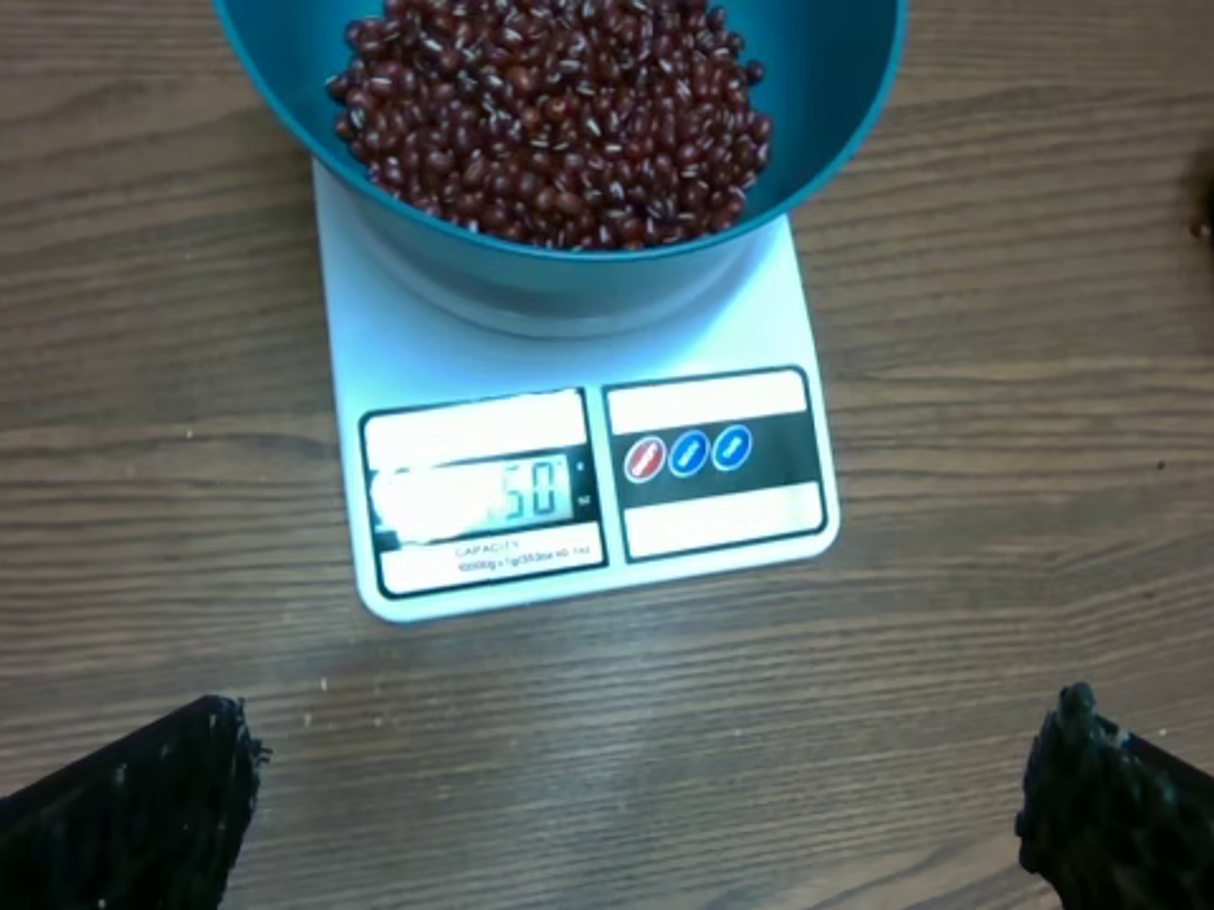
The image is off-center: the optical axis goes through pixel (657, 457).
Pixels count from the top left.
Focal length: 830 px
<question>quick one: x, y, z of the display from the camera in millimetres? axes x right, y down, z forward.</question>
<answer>(-44, 11, 250)</answer>
